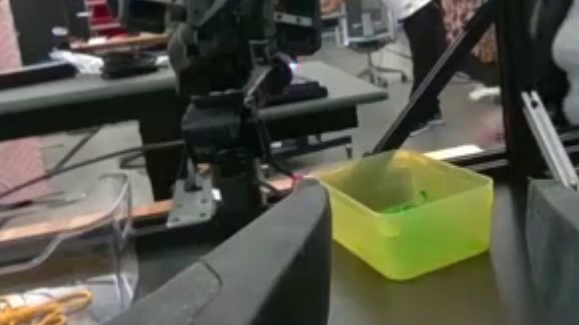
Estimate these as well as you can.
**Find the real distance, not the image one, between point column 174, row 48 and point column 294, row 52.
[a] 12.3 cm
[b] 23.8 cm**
a

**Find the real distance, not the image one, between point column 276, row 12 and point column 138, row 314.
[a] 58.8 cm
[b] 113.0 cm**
a

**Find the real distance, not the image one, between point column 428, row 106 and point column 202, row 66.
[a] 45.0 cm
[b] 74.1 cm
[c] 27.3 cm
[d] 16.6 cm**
c

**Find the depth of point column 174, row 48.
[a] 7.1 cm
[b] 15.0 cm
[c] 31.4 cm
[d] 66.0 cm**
d

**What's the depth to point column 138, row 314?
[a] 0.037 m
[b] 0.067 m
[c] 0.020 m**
b

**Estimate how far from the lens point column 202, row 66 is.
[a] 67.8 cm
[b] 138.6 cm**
a

